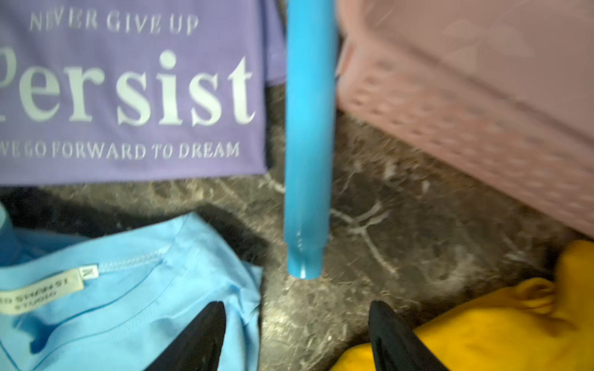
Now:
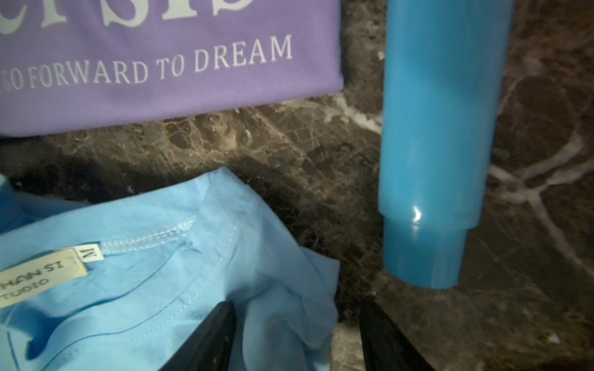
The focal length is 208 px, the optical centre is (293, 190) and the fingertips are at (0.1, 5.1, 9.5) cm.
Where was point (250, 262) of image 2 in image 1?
[207, 272]
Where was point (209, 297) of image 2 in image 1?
[177, 298]
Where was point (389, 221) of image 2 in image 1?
[288, 245]
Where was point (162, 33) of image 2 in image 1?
[157, 131]
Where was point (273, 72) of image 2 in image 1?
[228, 161]
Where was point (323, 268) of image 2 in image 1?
[256, 273]
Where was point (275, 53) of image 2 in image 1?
[229, 151]
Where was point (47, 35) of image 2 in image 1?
[74, 125]
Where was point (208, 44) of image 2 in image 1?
[189, 141]
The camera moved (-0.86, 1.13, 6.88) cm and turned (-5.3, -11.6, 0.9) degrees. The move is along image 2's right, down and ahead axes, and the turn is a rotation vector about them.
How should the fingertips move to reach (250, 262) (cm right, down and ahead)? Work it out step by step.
In image 1: (207, 272)
Lens distortion: small, but non-square pixels can throw off triangulation
Depth ≈ 9.1 cm
Right of the camera ≈ -1.9 cm
Down from the camera ≈ 2.9 cm
From the fingertips = (right, down, depth) - fingertips = (-1.9, 2.9, 9.1) - (0.1, 5.1, 9.5) = (-2.0, -2.2, -0.4) cm
Is that point where the fingertips would close? no
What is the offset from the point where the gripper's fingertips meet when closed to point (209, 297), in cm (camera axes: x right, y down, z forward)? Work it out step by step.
In image 1: (177, 298)
Lens distortion: small, but non-square pixels can throw off triangulation
Depth ≈ 9.5 cm
Right of the camera ≈ -3.9 cm
Down from the camera ≈ 4.6 cm
From the fingertips = (right, down, depth) - fingertips = (-3.9, 4.6, 9.5) - (0.1, 5.1, 9.5) = (-4.0, -0.5, 0.0) cm
Is that point where the fingertips would close? maybe
